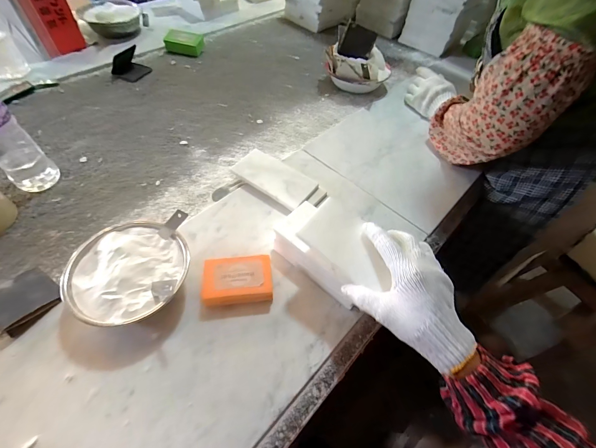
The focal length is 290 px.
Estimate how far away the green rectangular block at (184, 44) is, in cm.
83.7
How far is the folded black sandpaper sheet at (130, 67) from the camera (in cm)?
74.1
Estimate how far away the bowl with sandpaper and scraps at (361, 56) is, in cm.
74.9
